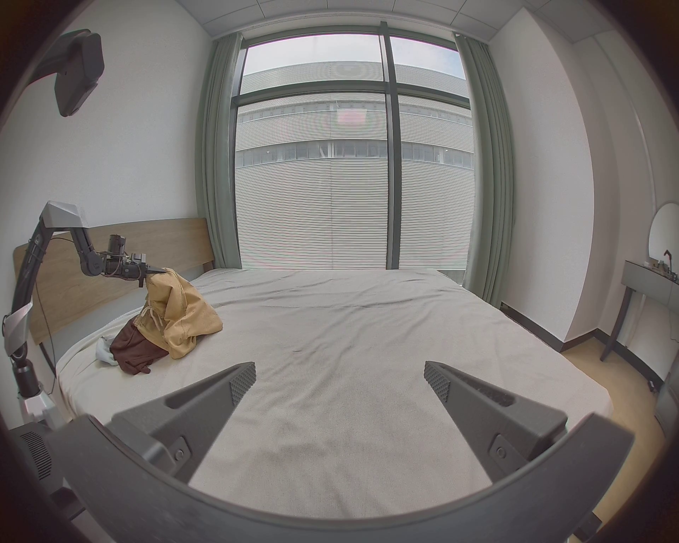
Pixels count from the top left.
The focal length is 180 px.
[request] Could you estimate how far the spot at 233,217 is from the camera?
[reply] Approximately 145.1 centimeters.
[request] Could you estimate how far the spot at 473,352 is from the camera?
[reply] Approximately 46.4 centimeters.
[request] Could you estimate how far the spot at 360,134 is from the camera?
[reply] Approximately 135.3 centimeters.
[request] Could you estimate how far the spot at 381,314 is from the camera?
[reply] Approximately 75.6 centimeters.
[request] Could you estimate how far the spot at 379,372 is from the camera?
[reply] Approximately 44.1 centimeters.
